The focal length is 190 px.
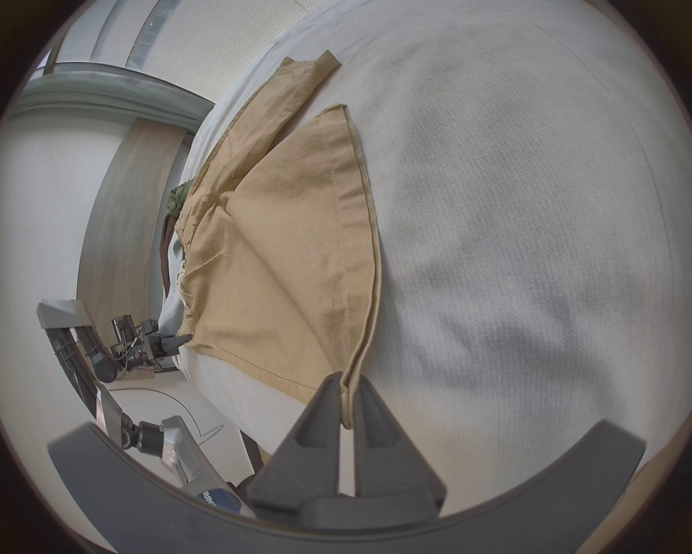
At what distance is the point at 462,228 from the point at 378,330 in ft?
0.245

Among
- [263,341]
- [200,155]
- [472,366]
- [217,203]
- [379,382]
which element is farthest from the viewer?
[200,155]

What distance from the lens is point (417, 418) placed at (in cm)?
9.3

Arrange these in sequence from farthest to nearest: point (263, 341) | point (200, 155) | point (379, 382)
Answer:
point (200, 155)
point (263, 341)
point (379, 382)

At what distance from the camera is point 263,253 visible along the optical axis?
13.5 centimetres

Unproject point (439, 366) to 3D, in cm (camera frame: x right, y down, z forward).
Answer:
(5.2, 4.9, 9.0)

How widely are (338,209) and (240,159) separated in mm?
181

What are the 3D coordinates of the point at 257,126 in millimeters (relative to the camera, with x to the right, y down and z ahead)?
(-116, -199, 191)

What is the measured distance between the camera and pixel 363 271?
4.22 inches

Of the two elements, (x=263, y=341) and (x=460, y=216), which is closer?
(x=460, y=216)

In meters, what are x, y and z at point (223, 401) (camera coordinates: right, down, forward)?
(-0.231, 0.234, 0.273)

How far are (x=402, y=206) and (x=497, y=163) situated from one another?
0.200ft

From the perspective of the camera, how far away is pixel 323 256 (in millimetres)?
117

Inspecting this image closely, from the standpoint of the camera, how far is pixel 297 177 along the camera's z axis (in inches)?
5.19

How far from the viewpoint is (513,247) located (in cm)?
7.1

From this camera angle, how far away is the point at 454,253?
89 mm

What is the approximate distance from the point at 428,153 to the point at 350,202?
0.193 ft

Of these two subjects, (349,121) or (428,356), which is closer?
(428,356)

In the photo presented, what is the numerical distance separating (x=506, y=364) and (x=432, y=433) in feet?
0.201

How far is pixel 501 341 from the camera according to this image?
0.238 feet

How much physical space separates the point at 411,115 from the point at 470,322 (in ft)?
0.454

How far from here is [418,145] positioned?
9.9cm

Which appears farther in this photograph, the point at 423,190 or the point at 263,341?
the point at 263,341
